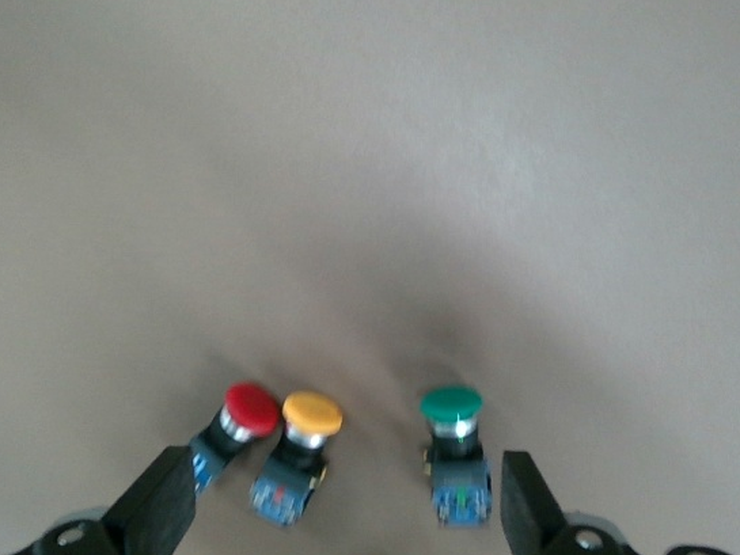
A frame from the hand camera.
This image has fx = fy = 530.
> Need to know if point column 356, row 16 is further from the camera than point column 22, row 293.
No
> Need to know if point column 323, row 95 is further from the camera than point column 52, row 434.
No
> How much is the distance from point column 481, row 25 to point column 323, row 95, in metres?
0.104
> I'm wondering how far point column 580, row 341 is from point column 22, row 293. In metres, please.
0.390
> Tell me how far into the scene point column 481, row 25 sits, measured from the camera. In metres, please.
0.306
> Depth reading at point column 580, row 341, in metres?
0.316
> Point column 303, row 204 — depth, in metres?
0.340
